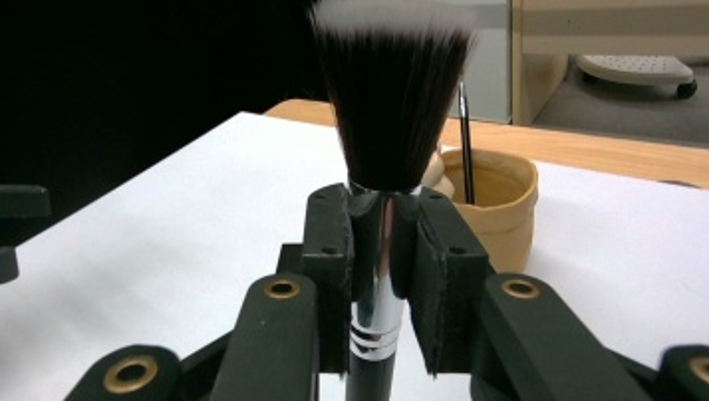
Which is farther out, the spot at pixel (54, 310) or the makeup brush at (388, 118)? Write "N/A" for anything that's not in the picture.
the spot at pixel (54, 310)

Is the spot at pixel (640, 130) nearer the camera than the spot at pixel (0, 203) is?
no

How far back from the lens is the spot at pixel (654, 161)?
41.2 centimeters

